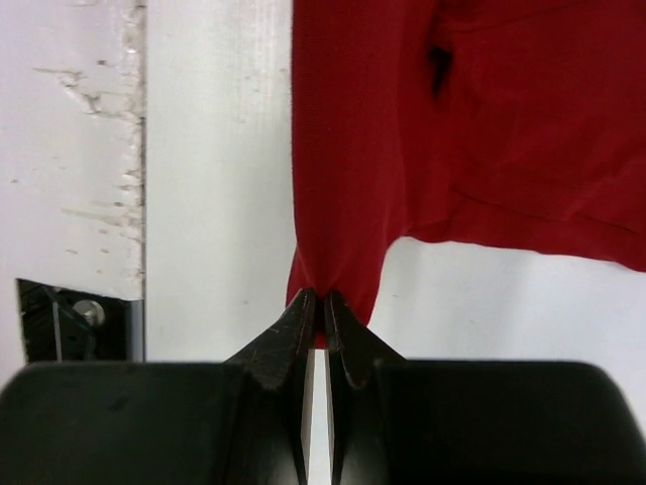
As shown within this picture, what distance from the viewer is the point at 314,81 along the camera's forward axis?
12.1 centimetres

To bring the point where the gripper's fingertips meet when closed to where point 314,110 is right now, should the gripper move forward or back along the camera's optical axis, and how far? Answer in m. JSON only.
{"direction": "back", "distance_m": 0.025}

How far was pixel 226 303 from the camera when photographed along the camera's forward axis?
35.4cm

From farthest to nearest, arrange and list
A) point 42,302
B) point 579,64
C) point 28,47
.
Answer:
point 42,302
point 28,47
point 579,64

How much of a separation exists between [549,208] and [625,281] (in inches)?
3.75

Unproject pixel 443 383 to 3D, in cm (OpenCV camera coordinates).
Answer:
(1.0, 1.2, 3.3)

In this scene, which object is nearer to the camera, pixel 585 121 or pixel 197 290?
pixel 585 121

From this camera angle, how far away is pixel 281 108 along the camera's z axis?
0.982 feet

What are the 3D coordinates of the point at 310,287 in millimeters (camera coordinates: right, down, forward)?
(-3, 16, 141)

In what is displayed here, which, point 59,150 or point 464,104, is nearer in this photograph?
point 464,104

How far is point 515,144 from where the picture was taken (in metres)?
0.272

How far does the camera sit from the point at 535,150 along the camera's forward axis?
0.275 metres

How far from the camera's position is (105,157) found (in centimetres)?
32.4

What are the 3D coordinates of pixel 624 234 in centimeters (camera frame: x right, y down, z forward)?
(22.6, -0.4, 29.2)

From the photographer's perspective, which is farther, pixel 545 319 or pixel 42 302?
pixel 42 302

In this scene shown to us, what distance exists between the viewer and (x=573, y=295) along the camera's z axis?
31.8 cm

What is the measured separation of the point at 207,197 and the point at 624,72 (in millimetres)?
309

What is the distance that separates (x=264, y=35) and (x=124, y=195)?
0.172m

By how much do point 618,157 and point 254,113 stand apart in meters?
0.262

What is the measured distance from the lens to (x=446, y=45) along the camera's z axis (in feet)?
0.863

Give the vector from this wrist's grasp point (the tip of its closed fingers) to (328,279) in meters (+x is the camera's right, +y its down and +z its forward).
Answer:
(0.003, -0.007, -0.008)

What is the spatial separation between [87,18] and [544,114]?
33.7 centimetres

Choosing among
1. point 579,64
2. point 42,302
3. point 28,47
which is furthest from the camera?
point 42,302

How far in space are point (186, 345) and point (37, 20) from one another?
0.288m

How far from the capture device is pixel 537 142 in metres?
0.273

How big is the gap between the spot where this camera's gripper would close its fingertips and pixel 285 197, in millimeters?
181

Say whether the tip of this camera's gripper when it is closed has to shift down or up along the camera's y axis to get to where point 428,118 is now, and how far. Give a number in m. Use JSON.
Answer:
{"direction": "up", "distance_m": 0.106}
